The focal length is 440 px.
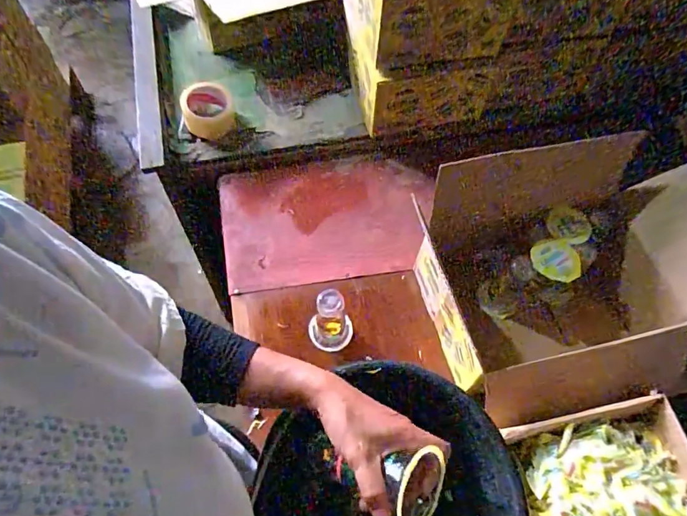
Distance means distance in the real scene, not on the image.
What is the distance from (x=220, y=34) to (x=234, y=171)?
0.964ft

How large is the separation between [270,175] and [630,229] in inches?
25.56

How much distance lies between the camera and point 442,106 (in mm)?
895

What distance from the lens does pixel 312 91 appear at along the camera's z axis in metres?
0.972

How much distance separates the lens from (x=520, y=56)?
860 millimetres

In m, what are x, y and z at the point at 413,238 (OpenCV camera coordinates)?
(0.133, -0.037, 0.849)

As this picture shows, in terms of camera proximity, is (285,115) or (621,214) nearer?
(621,214)

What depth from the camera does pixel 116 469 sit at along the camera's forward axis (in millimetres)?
213

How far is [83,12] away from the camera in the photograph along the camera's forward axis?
6.962 feet

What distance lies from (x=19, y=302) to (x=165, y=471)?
0.112m

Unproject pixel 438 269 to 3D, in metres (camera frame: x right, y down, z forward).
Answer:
(0.153, 0.019, 0.714)

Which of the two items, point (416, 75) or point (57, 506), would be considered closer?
point (57, 506)

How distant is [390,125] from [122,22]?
5.833ft

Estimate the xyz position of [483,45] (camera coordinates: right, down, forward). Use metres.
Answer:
(0.256, -0.386, 0.832)

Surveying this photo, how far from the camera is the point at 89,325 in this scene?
0.747ft

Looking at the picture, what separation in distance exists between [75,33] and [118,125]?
24.27 inches

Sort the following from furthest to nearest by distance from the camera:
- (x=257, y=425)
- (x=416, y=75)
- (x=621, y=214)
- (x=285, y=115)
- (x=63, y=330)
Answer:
(x=285, y=115)
(x=416, y=75)
(x=621, y=214)
(x=257, y=425)
(x=63, y=330)

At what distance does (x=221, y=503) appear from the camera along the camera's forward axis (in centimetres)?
25.6

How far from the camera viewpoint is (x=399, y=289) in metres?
0.800

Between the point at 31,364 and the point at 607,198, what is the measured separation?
0.787 metres

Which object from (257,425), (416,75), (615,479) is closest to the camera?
(615,479)

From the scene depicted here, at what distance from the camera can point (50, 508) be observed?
0.591ft
